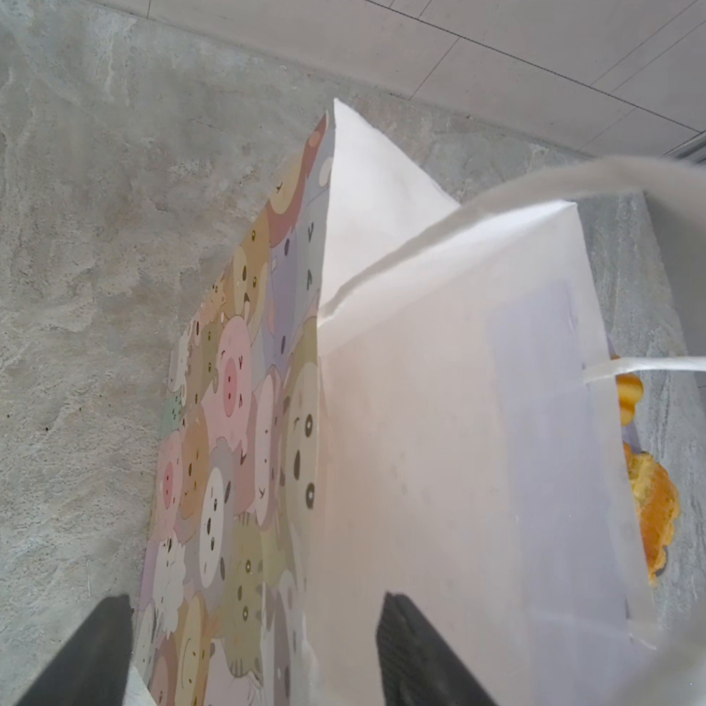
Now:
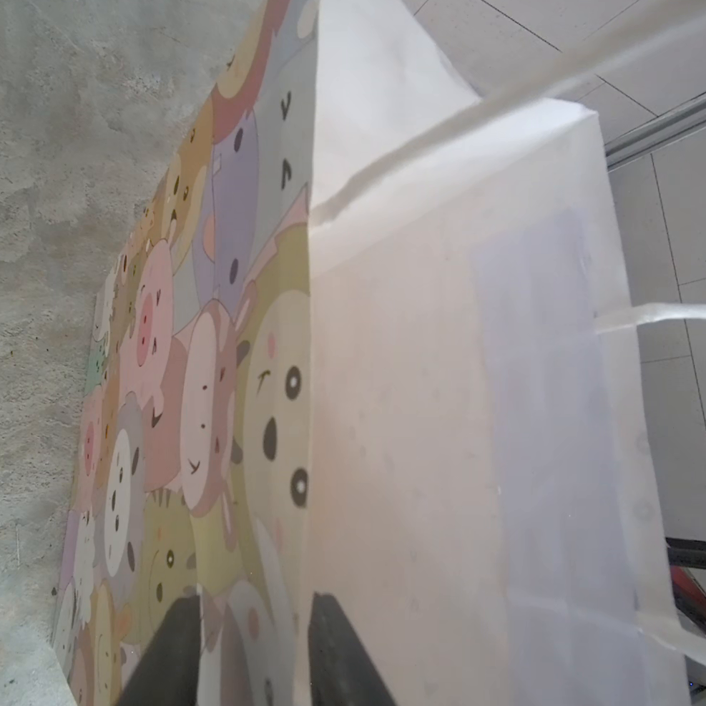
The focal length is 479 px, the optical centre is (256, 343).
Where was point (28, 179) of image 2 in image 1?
[90, 261]
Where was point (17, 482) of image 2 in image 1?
[86, 522]
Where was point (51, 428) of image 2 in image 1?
[114, 474]
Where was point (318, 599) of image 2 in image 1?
moved
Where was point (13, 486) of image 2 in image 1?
[83, 526]
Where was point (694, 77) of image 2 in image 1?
out of view
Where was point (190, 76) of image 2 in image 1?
[225, 155]
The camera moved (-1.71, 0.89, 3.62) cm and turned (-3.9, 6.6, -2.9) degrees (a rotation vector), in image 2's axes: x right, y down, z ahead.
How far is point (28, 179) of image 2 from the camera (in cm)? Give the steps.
Match in image 1: (90, 261)
Lens distortion: small, but non-square pixels can throw off triangulation
Estimated depth ≈ 32.4 cm
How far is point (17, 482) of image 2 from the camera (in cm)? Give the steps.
Match in image 1: (86, 522)
Lens distortion: small, but non-square pixels can throw off triangulation
Estimated depth ≈ 28.8 cm
